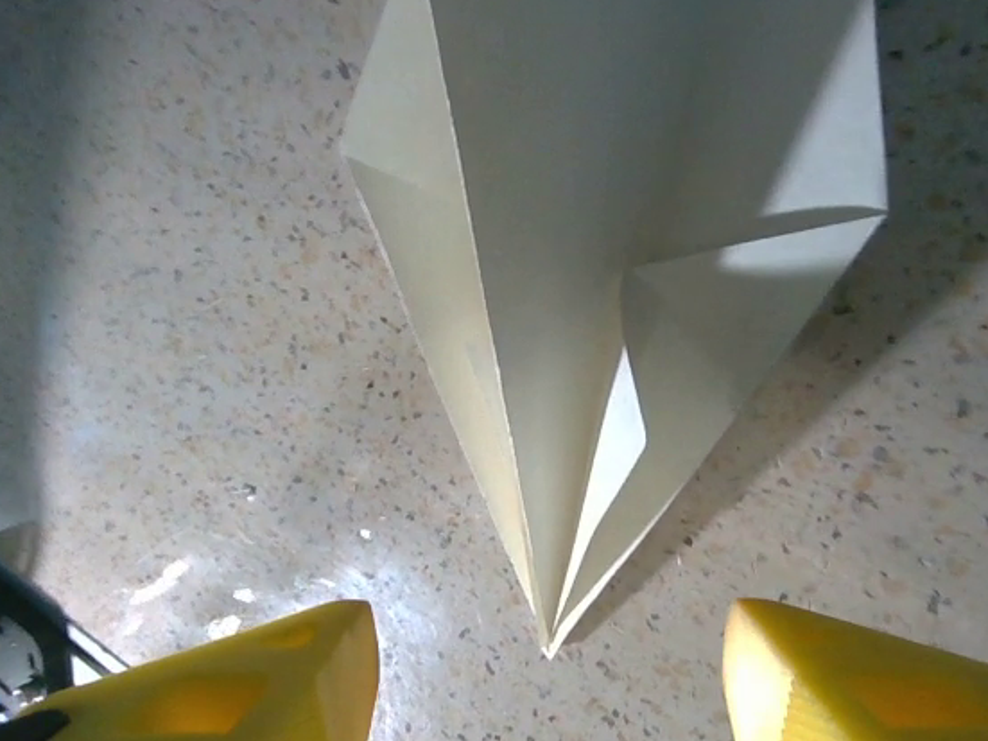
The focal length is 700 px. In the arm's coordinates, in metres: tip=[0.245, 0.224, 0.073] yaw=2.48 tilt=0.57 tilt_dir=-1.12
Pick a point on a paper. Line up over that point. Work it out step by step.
Paper: at (637, 305)
Spot straight below the gripper: (681, 500)
Error right in the image ≈ -0.008 m
Error up in the image ≈ 0.038 m
Image right, in the arm's axes = (cos(yaw), sin(yaw)) = (cos(2.48), sin(2.48)) = (-0.789, 0.614)
Image up, in the arm's axes = (-sin(yaw), cos(yaw)) = (-0.614, -0.789)
Move = error right × image right + error up × image up = -0.008 × (-0.789, 0.614) + 0.038 × (-0.614, -0.789) = (-0.017, -0.035) m
Target = tip + move = (0.245, 0.224) + (-0.017, -0.035) = (0.228, 0.189) m
Length of the move = √((-0.017)² + (-0.035)²) = 0.039 m
Lined up before moving (within 0.02 m)? 0.039 ≥ 0.02, so no
